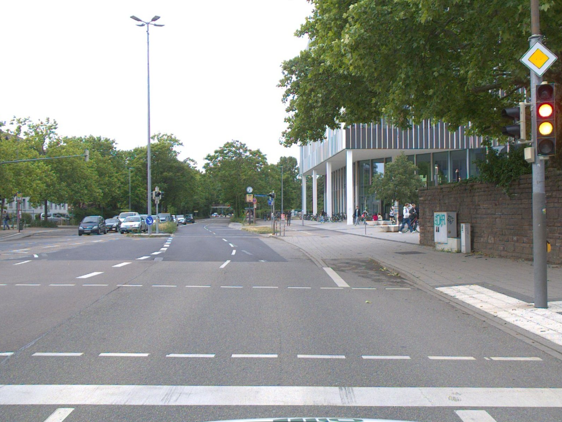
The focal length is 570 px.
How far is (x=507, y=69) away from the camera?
1178 cm

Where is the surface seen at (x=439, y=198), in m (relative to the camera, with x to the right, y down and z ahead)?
(6.19, -0.45, 22.02)

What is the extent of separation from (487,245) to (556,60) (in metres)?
10.2

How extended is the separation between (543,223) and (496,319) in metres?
7.86

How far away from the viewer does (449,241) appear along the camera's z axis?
20.1 meters

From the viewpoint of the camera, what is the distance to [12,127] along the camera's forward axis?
56729 mm

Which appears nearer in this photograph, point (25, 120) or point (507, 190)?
point (507, 190)

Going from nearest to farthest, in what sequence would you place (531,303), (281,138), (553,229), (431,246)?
(531,303), (553,229), (281,138), (431,246)

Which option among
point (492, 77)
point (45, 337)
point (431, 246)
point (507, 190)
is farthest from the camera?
point (431, 246)

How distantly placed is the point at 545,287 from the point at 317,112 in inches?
367

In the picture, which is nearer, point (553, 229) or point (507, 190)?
point (553, 229)

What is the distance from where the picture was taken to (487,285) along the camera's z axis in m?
11.6

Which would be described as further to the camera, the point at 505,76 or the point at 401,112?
the point at 401,112

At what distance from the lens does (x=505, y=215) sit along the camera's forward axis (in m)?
17.1

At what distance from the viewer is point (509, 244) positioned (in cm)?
1698

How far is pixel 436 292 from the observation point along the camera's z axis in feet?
37.5

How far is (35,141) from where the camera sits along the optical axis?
66798 millimetres

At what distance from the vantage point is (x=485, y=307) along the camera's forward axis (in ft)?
30.7

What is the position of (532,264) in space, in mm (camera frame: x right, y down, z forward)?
(6486, 1307, 14563)

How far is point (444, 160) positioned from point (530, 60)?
239ft

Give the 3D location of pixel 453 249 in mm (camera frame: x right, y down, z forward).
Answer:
(6035, 1280, 19720)

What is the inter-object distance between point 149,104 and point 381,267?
27.2 meters

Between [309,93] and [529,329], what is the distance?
40.2 ft
